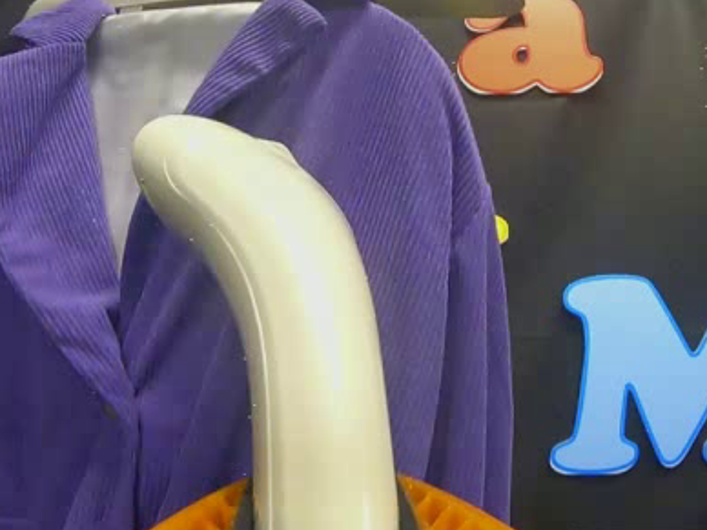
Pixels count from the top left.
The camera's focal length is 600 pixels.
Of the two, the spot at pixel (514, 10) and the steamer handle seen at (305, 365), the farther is the spot at pixel (514, 10).
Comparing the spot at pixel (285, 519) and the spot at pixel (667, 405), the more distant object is the spot at pixel (667, 405).
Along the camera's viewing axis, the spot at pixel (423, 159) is 27.8 centimeters out.
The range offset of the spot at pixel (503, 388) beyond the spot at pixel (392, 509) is 17.8 centimeters.
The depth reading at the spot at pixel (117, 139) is 32.9 centimeters.
